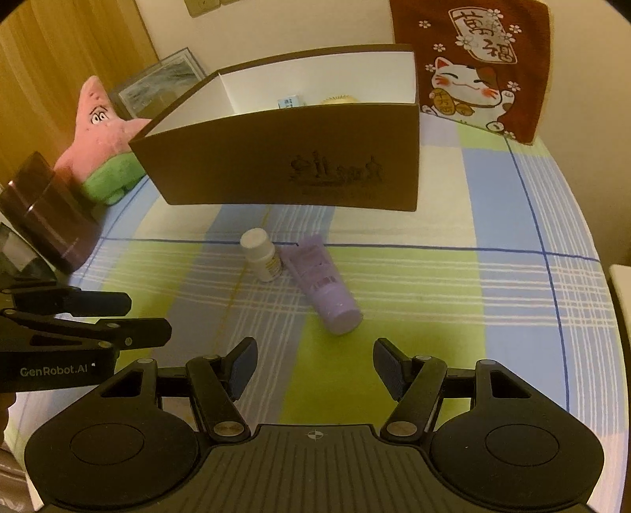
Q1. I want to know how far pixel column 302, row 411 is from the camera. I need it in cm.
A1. ~19.9 cm

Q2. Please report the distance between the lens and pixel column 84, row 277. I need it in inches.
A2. ~13.7 in

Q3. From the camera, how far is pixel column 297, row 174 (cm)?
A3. ~28.5 cm

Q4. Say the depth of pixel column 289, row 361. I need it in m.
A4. ~0.224 m

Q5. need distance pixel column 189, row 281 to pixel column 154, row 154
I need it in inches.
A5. ~6.6 in

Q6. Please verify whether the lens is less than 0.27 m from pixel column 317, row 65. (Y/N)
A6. N

